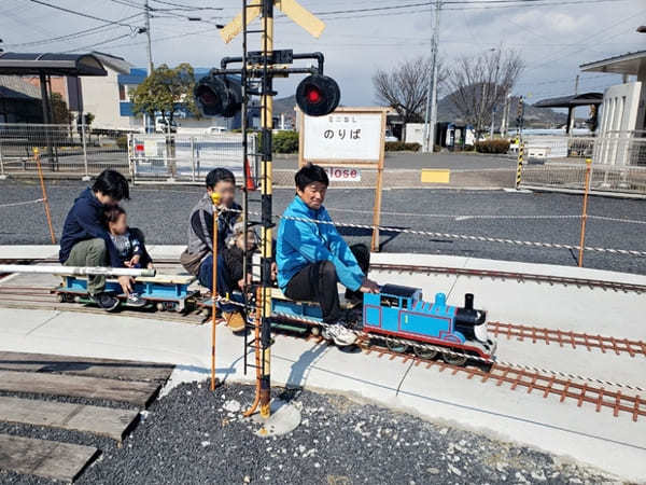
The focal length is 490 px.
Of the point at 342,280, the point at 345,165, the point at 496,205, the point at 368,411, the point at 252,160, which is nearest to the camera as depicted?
the point at 368,411

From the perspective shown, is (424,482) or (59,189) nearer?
(424,482)

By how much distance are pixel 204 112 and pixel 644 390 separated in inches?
152

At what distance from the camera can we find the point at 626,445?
10.8 feet

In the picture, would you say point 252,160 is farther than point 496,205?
Yes

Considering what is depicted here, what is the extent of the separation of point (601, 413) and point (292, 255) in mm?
2793

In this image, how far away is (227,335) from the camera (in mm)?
4922

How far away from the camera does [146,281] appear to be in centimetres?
532

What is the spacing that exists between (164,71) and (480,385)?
2812 cm

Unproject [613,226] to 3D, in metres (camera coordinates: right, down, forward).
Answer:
(6.60, -0.36, 11.09)

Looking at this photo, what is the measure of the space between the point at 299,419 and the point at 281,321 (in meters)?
1.57

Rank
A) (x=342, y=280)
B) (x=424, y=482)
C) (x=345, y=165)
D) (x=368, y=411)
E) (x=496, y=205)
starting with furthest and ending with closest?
(x=496, y=205)
(x=345, y=165)
(x=342, y=280)
(x=368, y=411)
(x=424, y=482)

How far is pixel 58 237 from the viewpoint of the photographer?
30.1 ft

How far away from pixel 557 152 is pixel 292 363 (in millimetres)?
22171

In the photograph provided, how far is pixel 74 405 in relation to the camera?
3.63m

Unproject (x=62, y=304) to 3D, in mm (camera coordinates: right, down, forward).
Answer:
(-2975, 708, 5574)

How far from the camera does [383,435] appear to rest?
11.1ft

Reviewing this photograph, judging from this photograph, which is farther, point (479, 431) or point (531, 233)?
point (531, 233)

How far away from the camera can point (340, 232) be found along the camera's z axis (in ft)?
33.0

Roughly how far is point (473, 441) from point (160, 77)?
28727 mm

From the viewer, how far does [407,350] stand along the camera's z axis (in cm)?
460

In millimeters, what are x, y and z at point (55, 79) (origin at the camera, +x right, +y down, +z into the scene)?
(-31119, -18972, 56656)

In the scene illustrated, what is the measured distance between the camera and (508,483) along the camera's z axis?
2938 millimetres
